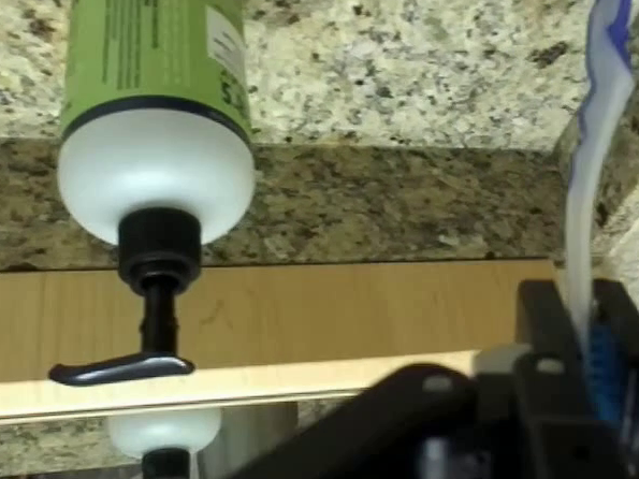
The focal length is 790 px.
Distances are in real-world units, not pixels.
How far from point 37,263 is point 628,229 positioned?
0.307m

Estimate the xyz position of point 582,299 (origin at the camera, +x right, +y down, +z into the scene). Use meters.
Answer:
(0.050, 0.011, 0.146)

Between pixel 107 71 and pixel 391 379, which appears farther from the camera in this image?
pixel 107 71

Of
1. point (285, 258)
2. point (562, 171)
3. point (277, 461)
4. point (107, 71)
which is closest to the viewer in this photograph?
point (277, 461)

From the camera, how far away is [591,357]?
138 mm

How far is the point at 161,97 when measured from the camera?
27.5 centimetres

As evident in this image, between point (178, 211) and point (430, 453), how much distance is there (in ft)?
0.606

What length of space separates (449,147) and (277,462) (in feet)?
1.287

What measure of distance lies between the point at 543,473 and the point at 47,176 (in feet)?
1.234

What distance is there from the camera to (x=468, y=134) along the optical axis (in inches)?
18.31

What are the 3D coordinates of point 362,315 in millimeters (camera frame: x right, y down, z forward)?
(22, 39, 403)

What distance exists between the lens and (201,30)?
11.72 inches

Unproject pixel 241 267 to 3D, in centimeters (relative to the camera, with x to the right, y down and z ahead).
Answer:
(-3.8, 1.4, 40.9)

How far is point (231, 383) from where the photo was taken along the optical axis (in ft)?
1.252

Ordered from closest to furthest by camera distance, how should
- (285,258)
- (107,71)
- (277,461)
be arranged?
(277,461) → (107,71) → (285,258)

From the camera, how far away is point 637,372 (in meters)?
0.129

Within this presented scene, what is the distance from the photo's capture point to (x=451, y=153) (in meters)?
0.474

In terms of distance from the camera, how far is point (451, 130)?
0.462 meters

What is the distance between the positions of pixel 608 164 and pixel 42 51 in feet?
0.952

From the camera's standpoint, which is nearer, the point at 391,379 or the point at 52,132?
the point at 391,379

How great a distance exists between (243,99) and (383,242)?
154mm

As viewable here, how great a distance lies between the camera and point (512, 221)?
45.1 cm
